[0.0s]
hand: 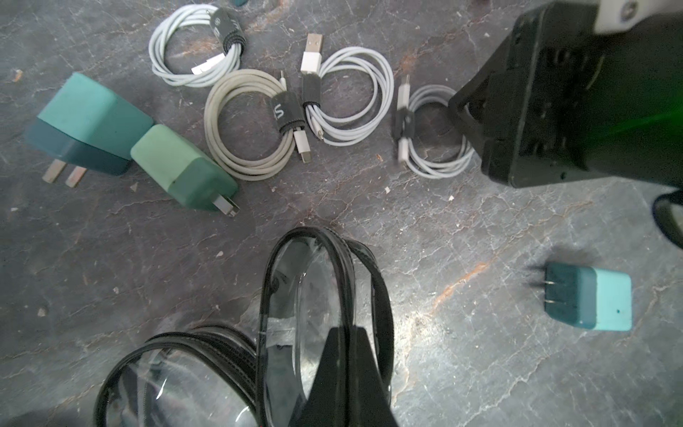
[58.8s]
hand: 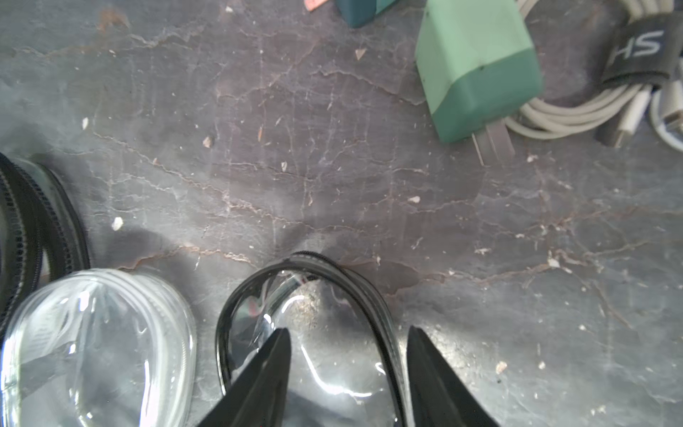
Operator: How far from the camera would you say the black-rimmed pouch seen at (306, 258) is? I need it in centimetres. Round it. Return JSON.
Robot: {"result_cm": 13}
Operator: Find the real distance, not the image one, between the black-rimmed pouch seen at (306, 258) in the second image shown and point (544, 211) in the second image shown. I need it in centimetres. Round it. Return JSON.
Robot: {"result_cm": 12}
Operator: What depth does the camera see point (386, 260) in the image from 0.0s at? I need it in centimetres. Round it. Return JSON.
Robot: {"result_cm": 19}
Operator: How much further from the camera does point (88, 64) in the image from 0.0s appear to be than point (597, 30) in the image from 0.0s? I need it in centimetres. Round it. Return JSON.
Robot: {"result_cm": 8}
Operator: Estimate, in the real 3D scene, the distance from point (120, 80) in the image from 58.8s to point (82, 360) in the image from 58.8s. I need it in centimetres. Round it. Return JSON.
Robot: {"result_cm": 16}
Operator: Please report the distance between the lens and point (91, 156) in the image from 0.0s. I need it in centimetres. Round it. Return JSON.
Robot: {"result_cm": 14}
